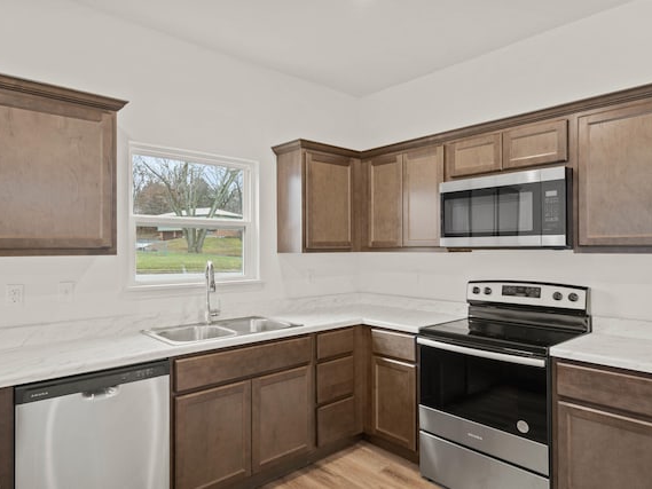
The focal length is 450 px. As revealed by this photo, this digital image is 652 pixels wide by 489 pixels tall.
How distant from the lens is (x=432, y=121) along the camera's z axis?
3.57 metres

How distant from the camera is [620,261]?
2558mm

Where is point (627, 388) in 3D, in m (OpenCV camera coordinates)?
(1.33, 0.64, 1.98)

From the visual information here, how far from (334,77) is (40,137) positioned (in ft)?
7.27

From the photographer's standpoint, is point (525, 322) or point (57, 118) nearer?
point (57, 118)

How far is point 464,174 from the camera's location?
9.66 ft

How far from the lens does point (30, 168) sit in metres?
2.13

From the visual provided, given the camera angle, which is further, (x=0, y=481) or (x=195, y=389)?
(x=195, y=389)

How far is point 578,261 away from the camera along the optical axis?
2731mm

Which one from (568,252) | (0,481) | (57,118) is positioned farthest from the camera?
(568,252)

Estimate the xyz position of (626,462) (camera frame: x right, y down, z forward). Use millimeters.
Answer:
(1327, 962, 1979)

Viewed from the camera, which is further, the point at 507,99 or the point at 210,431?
the point at 507,99

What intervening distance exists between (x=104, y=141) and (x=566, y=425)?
2.69 m

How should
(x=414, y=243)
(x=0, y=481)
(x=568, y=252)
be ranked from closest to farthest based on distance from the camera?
(x=0, y=481) < (x=568, y=252) < (x=414, y=243)

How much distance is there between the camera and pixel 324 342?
9.77 feet

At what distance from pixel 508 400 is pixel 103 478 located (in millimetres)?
2007

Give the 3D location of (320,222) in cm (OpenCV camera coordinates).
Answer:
(-4, -16, 339)

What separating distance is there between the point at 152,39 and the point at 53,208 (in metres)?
1.32

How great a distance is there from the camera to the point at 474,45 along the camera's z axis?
3.07 metres

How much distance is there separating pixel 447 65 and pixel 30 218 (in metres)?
2.91

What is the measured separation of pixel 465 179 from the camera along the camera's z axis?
294 cm

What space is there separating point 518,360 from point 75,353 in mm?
2196

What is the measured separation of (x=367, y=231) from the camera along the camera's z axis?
3.61 metres
